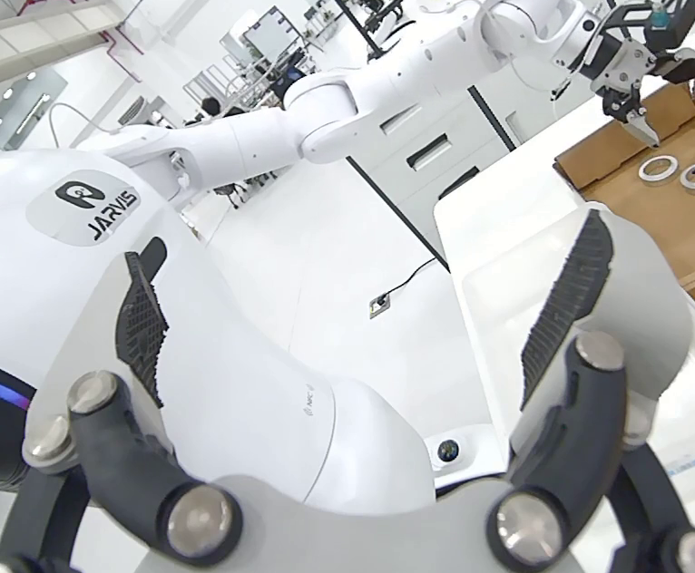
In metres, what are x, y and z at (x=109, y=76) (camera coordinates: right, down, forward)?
(-3.285, -2.815, 5.677)

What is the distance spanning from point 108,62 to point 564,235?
688.1 centimetres

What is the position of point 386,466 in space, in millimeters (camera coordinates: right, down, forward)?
(39, 205, 519)

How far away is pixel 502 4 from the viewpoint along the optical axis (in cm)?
48.4

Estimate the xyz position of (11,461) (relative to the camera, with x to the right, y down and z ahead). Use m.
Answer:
(-0.235, 0.121, 0.320)

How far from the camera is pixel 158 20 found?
5.472 m

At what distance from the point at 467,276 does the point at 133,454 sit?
21.20 inches

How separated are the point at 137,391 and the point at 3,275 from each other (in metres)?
0.288

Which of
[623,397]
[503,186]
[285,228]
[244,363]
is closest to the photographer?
[623,397]

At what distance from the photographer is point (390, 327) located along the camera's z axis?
218.4 cm

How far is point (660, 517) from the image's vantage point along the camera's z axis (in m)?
0.069

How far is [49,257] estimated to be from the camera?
31.4 cm

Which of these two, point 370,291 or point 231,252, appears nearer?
point 370,291

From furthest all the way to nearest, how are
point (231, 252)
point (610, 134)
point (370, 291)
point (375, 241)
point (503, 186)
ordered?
point (231, 252) > point (375, 241) > point (370, 291) > point (503, 186) > point (610, 134)

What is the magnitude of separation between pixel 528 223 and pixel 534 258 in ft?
0.597

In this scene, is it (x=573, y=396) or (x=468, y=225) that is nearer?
(x=573, y=396)

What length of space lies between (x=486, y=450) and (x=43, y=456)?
0.960m

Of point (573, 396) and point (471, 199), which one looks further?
point (471, 199)

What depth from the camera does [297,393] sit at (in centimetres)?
48.7

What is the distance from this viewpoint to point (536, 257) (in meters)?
0.556

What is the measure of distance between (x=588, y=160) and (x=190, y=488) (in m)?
0.707

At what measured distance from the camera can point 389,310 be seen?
2.275m

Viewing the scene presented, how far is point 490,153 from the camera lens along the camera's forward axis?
3.498 feet
